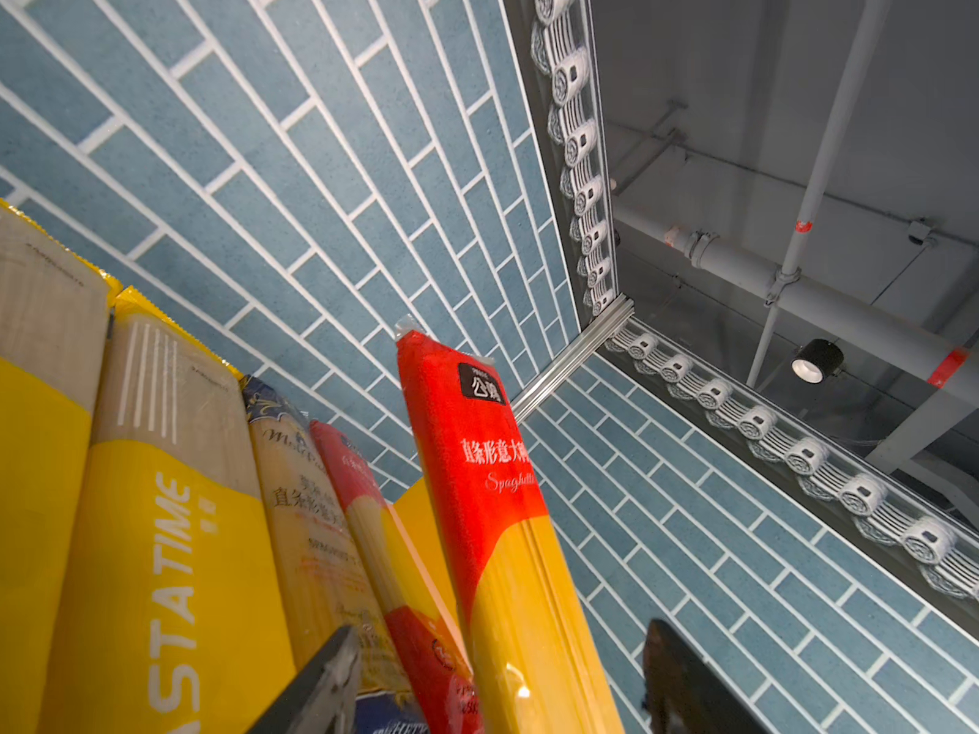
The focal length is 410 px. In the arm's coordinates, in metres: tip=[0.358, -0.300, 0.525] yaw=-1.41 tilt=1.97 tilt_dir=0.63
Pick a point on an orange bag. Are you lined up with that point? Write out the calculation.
Orange bag: pixel (528, 574)
Spot straight below the gripper: below the picture
Error right in the picture: about 0.010 m
Error up in the picture: about 0.063 m
Picture right, in the arm's axes = (cos(yaw), sin(yaw)) = (cos(-1.41), sin(-1.41)) = (0.160, -0.987)
Picture up, in the arm's axes = (-sin(yaw), cos(yaw)) = (0.987, 0.160)
Move = error right * picture right + error up * picture up = 0.010 * (0.160, -0.987) + 0.063 * (0.987, 0.160) = (0.064, 0.000) m
Target = tip + move = (0.358, -0.300) + (0.064, 0.000) = (0.422, -0.300) m
Distance to move = sqrt(0.064^2 + 0.000^2) = 0.064 m
Lined up (within 0.02 m)? 0.064 >= 0.02, so no
